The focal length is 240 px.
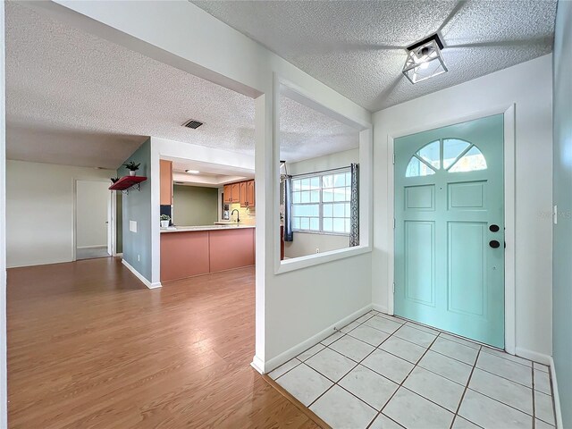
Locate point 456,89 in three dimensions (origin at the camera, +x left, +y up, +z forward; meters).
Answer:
(-1.62, 1.19, 2.28)

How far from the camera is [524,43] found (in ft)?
5.61

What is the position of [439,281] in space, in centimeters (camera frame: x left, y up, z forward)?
(-154, -67, 240)

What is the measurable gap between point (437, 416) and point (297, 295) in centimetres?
112

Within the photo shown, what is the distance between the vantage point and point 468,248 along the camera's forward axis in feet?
7.30

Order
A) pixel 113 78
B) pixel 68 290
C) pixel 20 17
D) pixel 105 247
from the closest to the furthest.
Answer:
pixel 20 17
pixel 113 78
pixel 68 290
pixel 105 247

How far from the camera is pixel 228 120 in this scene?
120 inches

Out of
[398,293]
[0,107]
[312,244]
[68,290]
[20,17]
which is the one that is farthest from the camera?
[312,244]

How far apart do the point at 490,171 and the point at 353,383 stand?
6.89ft

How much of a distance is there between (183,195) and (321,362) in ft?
25.8

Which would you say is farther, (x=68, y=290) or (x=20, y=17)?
(x=68, y=290)

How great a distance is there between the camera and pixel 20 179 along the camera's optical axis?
5.24 metres

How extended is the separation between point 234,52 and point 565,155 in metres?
1.98

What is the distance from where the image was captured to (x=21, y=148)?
4309 mm

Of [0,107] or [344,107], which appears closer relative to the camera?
[0,107]

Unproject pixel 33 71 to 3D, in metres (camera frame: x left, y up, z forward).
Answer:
(2.06, 1.17, 1.95)

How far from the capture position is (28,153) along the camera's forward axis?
4645mm

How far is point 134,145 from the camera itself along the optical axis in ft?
13.6

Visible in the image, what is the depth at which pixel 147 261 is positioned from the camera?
12.9ft

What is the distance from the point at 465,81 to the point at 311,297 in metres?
2.44

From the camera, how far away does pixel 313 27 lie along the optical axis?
157 cm

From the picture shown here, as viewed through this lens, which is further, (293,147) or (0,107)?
(293,147)

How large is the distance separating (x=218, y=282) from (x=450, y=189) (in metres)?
3.58
